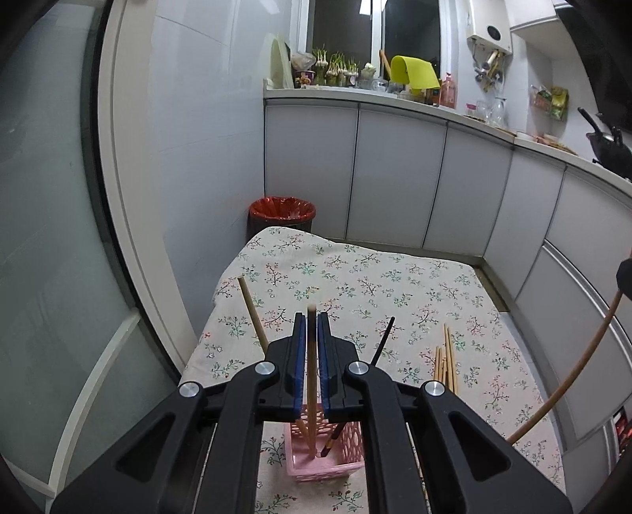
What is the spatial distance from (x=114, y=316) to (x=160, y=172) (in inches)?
12.18

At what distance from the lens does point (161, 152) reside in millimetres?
375

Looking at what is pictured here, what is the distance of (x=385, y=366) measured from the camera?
34.5 cm

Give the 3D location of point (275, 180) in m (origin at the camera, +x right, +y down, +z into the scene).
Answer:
(-0.165, -0.367, 1.056)

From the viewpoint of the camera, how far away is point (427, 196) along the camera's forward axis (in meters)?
1.005

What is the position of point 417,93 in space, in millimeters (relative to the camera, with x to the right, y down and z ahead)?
(613, -968, 1060)

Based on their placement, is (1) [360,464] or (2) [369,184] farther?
(2) [369,184]

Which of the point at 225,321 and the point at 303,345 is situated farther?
the point at 225,321

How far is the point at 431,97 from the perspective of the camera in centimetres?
115.2

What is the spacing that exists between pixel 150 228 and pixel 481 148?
1.238m

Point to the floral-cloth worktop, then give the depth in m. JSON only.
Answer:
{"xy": [395, 277], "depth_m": 0.536}

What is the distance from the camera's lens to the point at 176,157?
1.404ft

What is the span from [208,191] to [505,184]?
1.297m

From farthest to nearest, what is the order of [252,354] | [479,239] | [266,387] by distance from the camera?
[479,239]
[252,354]
[266,387]

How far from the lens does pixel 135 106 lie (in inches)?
6.32

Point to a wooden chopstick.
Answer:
[311, 380]

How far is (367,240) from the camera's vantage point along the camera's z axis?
116.3 centimetres

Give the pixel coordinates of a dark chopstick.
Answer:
(381, 344)

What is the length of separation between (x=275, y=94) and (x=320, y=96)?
191 millimetres

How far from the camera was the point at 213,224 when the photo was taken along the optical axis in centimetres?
65.6

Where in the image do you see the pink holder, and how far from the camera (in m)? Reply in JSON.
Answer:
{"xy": [348, 455], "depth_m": 0.210}
